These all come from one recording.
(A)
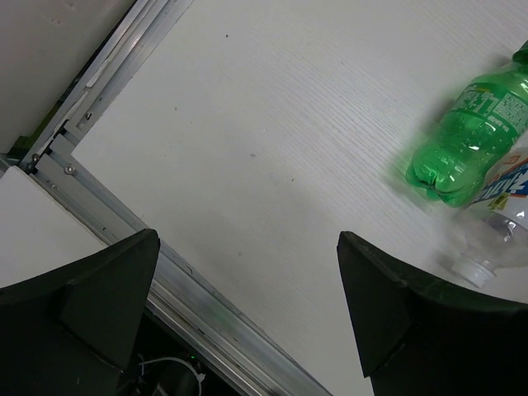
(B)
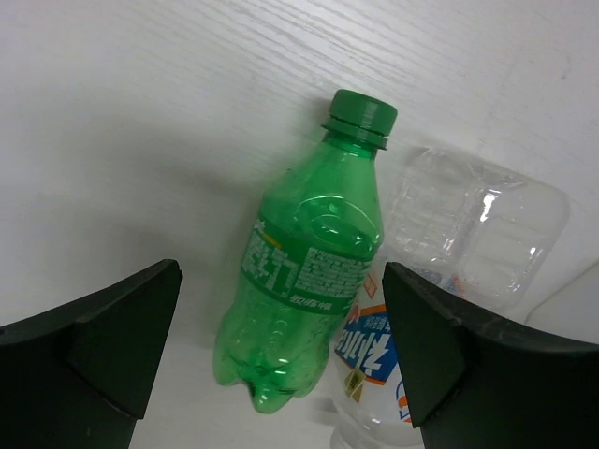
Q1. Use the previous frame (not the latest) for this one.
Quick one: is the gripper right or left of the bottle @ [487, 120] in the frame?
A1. Left

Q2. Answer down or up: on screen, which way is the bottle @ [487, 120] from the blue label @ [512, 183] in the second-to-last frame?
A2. Up

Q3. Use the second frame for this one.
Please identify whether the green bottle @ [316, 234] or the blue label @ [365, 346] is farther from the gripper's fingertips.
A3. The blue label

